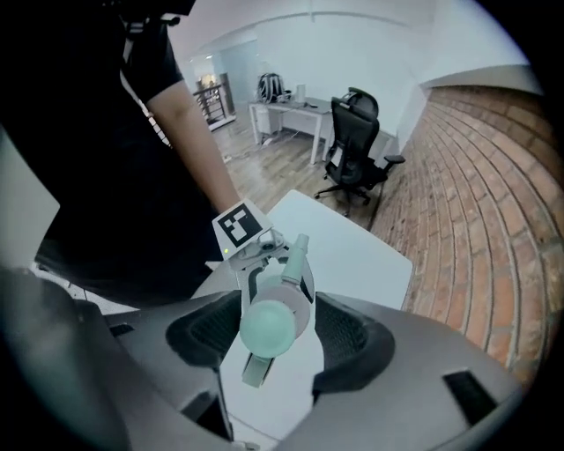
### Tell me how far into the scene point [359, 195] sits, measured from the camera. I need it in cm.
about 137.8 cm

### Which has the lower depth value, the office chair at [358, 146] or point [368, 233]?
point [368, 233]

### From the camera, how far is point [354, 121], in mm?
about 683 mm

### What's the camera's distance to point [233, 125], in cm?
about 275.9 cm

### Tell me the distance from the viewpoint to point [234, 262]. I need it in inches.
about 8.6 in

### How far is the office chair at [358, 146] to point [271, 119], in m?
about 2.081 m

